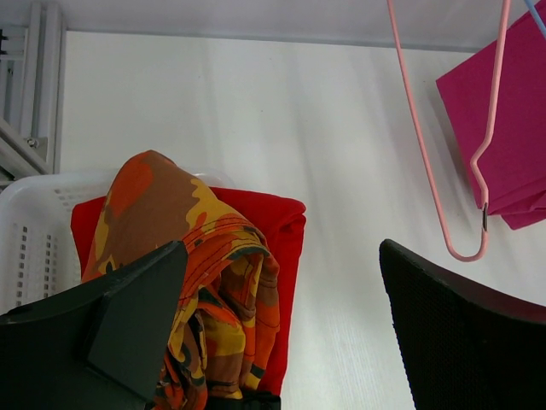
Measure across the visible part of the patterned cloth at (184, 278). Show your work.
Actual span ≈ 25.0 cm
Endpoints: (122, 168), (247, 388)
Span in pixels = √((247 - 122)² + (388 - 168)²) = 253 px
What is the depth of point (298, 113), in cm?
61.5
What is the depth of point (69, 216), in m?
0.434
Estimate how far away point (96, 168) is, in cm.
49.9
